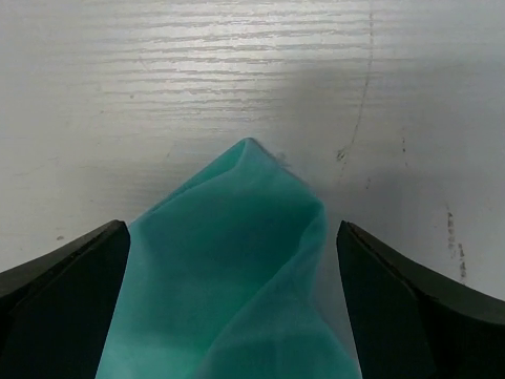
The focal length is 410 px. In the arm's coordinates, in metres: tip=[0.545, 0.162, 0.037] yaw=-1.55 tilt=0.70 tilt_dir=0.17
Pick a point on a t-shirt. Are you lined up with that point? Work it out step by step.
T-shirt: pixel (228, 295)
Where the gripper would land, going straight down: (233, 229)
Offset right in the image ≈ -0.003 m
Offset up in the image ≈ -0.028 m
Image right, in the arm's axes = (cos(yaw), sin(yaw)) = (cos(-1.55), sin(-1.55)) = (0.021, -1.000)
Image up, in the arm's axes = (-sin(yaw), cos(yaw)) = (1.000, 0.021)
Move = offset right * image right + offset up * image up = -0.003 * (0.021, -1.000) + (-0.028) * (1.000, 0.021) = (-0.028, 0.002) m
Goal = tip + move = (0.545, 0.162) + (-0.028, 0.002) = (0.517, 0.164) m
Length of the move = sqrt((-0.028)^2 + 0.002^2) = 0.028 m
Lined up (within 0.02 m)? 0.028 >= 0.02, so no
